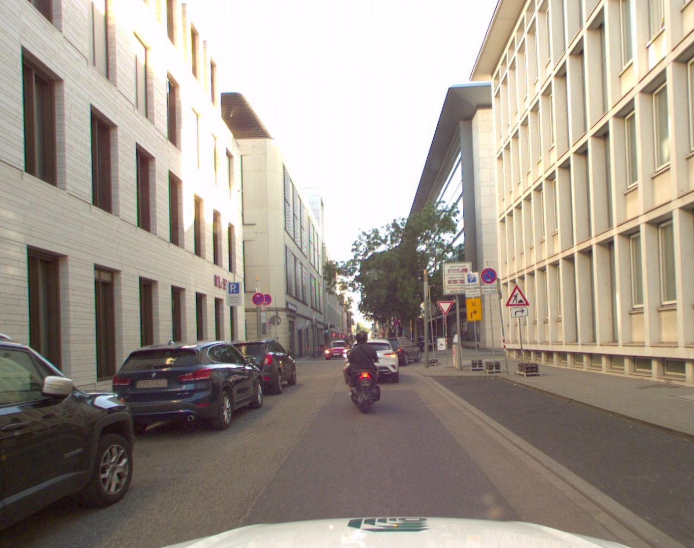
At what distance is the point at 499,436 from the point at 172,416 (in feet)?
17.2

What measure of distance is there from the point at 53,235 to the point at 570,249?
14.7 meters

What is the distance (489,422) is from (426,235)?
3056 centimetres

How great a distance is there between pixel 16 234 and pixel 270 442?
7055 mm

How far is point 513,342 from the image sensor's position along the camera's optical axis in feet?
74.0

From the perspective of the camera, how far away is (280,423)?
8653mm

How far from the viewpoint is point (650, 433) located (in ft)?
20.8

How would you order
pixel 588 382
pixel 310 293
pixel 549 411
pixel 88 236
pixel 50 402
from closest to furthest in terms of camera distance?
pixel 50 402 < pixel 549 411 < pixel 588 382 < pixel 88 236 < pixel 310 293

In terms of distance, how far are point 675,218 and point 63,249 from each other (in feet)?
45.2

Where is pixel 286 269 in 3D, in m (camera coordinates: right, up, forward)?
(-5.06, 0.22, 42.42)

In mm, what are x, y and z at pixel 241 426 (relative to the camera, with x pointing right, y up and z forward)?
(-1881, -2718, 8546)

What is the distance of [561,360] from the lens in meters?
17.5

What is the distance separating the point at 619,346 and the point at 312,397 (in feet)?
27.9

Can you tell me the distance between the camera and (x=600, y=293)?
14010 mm

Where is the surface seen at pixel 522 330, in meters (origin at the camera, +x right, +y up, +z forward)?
(8.06, -2.58, 21.49)

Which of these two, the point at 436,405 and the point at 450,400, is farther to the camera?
the point at 450,400

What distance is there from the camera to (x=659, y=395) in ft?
29.5

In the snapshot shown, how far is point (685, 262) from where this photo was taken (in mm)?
10174

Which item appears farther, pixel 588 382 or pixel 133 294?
pixel 133 294

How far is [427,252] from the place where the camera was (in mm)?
39240

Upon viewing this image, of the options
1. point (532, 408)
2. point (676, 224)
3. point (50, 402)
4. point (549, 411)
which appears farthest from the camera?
point (676, 224)

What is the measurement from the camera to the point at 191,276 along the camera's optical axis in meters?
19.7

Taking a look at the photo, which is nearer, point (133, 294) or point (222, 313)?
point (133, 294)
